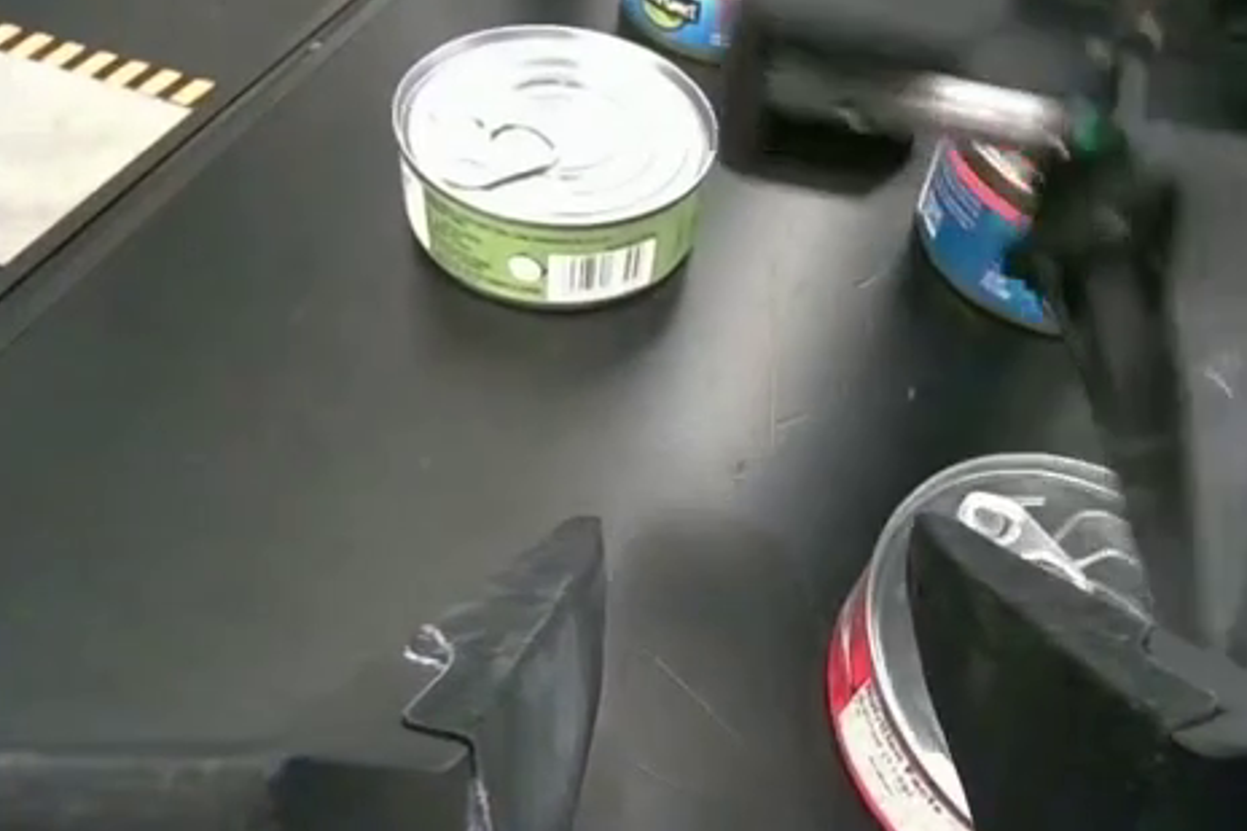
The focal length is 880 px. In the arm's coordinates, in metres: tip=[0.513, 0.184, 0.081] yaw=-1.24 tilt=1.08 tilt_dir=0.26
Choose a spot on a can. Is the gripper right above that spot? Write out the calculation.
Can: at (552, 122)
Where the gripper would land: (699, 784)
Offset right in the picture ≈ -0.044 m
Offset up in the picture ≈ 0.154 m
Picture right, in the arm's axes = (cos(yaw), sin(yaw)) = (cos(-1.24), sin(-1.24)) = (0.325, -0.946)
Picture up, in the arm's axes = (-sin(yaw), cos(yaw)) = (0.946, 0.325)
Move = offset right × picture right + offset up × picture up = -0.044 × (0.325, -0.946) + 0.154 × (0.946, 0.325) = (0.131, 0.092) m
New position = tip + move = (0.513, 0.184) + (0.131, 0.092) = (0.644, 0.276) m
Length of the move = √(0.131² + 0.092²) = 0.160 m
Lined up (within 0.02 m)? 0.160 ≥ 0.02, so no
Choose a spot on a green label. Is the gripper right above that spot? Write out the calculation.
Green label: at (528, 262)
Where the gripper would land: (699, 784)
Offset right in the picture ≈ -0.046 m
Offset up in the picture ≈ 0.114 m
Picture right, in the arm's axes = (cos(yaw), sin(yaw)) = (cos(-1.24), sin(-1.24)) = (0.325, -0.946)
Picture up, in the arm's axes = (-sin(yaw), cos(yaw)) = (0.946, 0.325)
Move = offset right × picture right + offset up × picture up = -0.046 × (0.325, -0.946) + 0.114 × (0.946, 0.325) = (0.093, 0.081) m
New position = tip + move = (0.513, 0.184) + (0.093, 0.081) = (0.606, 0.265) m
Length of the move = √(0.093² + 0.081²) = 0.123 m
Lined up (within 0.02 m)? 0.123 ≥ 0.02, so no
